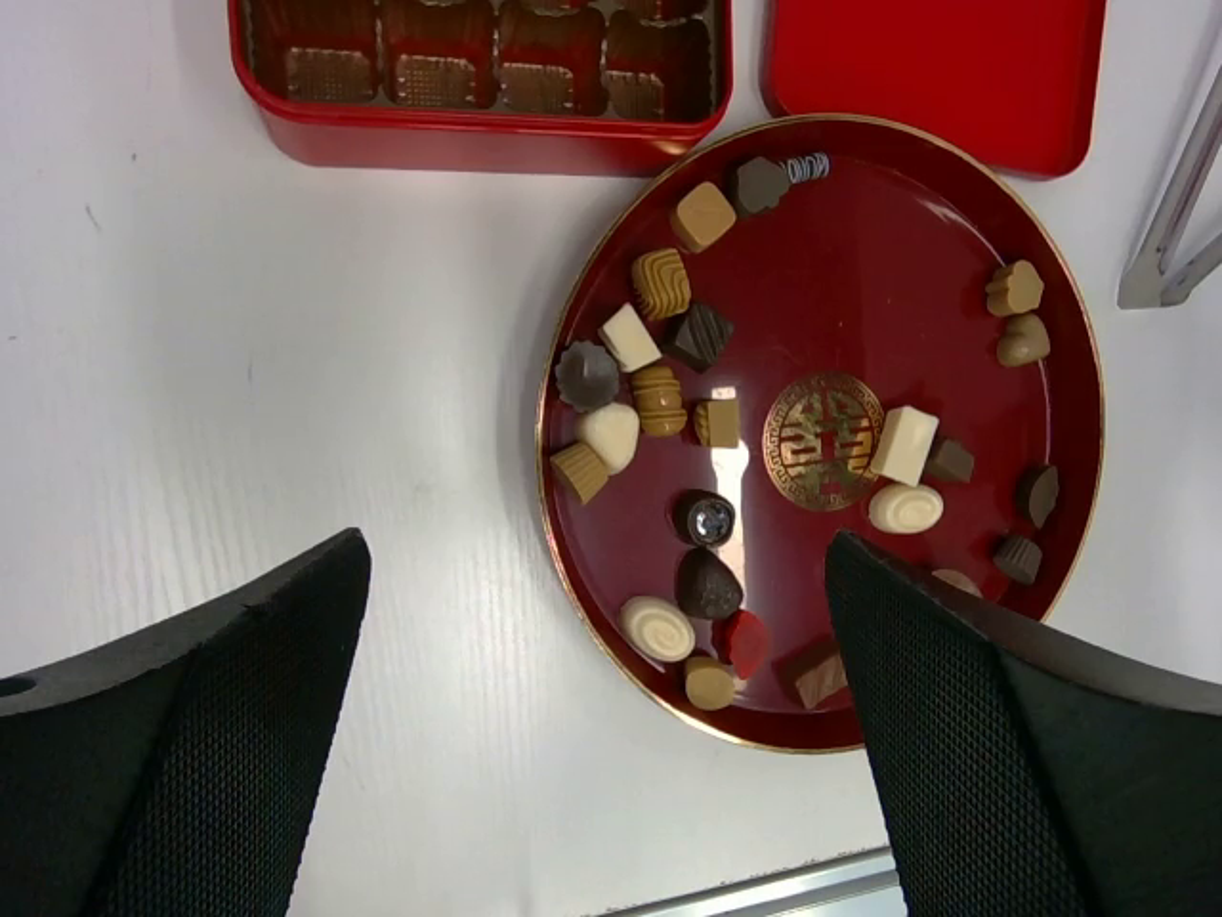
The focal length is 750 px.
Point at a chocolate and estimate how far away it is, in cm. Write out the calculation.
Position in the image: (659, 396)
Edges: (650, 365), (666, 435)
Apparent span = sqrt((666 - 650)^2 + (435 - 365)^2) = 72 px
Actual span: about 3.3 cm
Depth = focal length * actual span / apparent span = 750 * 3.3 / 72 = 34.4 cm
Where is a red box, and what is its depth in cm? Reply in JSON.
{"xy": [478, 134], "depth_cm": 28.2}
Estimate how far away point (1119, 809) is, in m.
0.067
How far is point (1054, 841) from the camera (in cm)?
7.6
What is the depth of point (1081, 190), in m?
0.408
